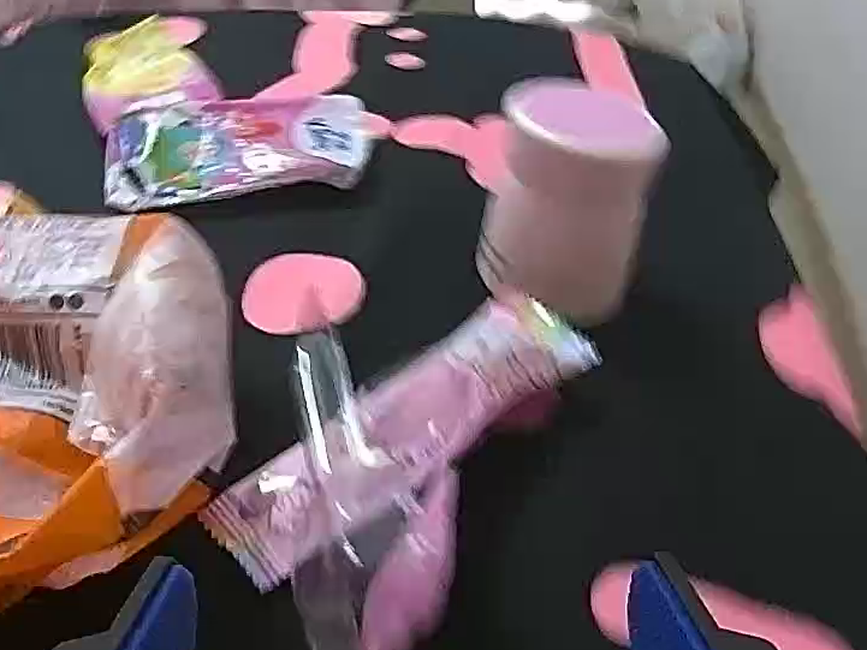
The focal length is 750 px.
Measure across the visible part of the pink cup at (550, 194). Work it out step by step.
Real size ≈ 5.0 cm
Endpoints: (497, 178), (642, 222)
Apparent size = √((642 − 497)² + (222 − 178)²) = 152 px
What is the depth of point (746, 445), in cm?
21.3
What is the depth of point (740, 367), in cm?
23.7
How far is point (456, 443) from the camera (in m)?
0.19
